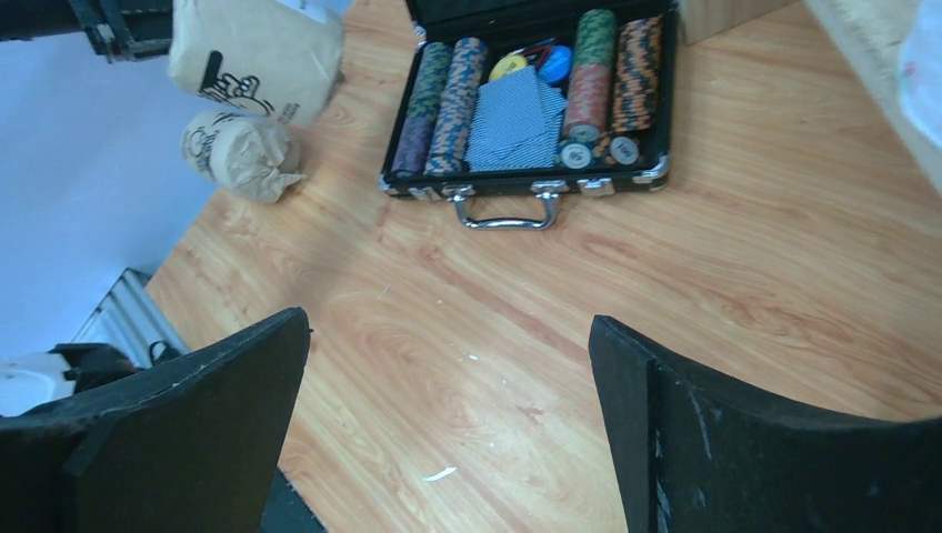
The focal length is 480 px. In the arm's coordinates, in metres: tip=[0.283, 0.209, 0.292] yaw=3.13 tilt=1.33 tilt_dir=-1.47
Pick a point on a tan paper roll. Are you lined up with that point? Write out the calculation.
Tan paper roll: pixel (257, 49)
Going straight down, the gripper lands at: (601, 420)
Gap right in the picture ≈ -0.186 m
Gap up in the picture ≈ 0.251 m
Picture right, in the arm's axes = (cos(yaw), sin(yaw)) = (cos(3.13), sin(3.13)) = (-1.000, 0.012)
Picture up, in the arm's axes = (-sin(yaw), cos(yaw)) = (-0.012, -1.000)
Move = gap right × picture right + gap up × picture up = -0.186 × (-1.000, 0.012) + 0.251 × (-0.012, -1.000) = (0.183, -0.253) m
Goal = tip + move = (0.283, 0.209) + (0.183, -0.253) = (0.466, -0.044) m
Length of the move = √(0.183² + (-0.253)²) = 0.312 m
Lined up (within 0.02 m)? 0.312 ≥ 0.02, so no
